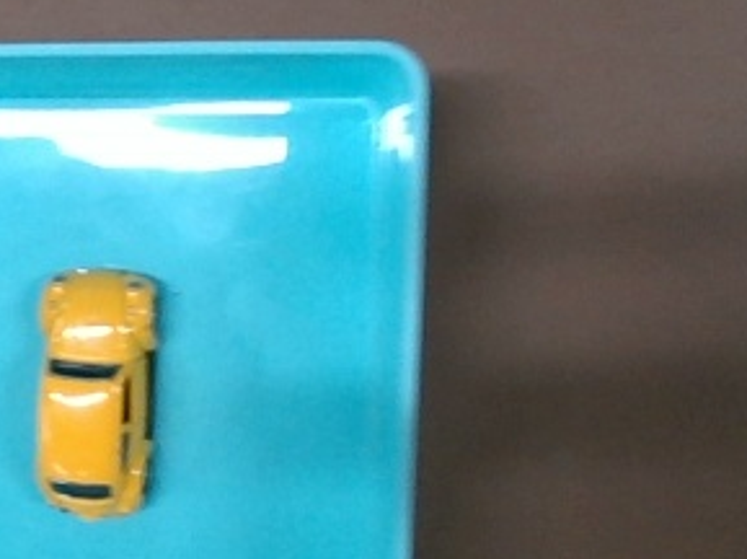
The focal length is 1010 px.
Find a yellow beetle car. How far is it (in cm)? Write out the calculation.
Position in the image: (99, 317)
Edge pixels: (93, 519), (101, 270)
Size in pixels = √((101 - 93)² + (519 - 270)²) = 249 px
Physical size ≈ 10.2 cm
Distance from the camera = focal length · physical size / size in pixels = 1010 · 10.2 / 249 = 41.4 cm
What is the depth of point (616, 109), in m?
0.400
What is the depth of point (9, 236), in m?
0.434
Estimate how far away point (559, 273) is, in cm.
41.1
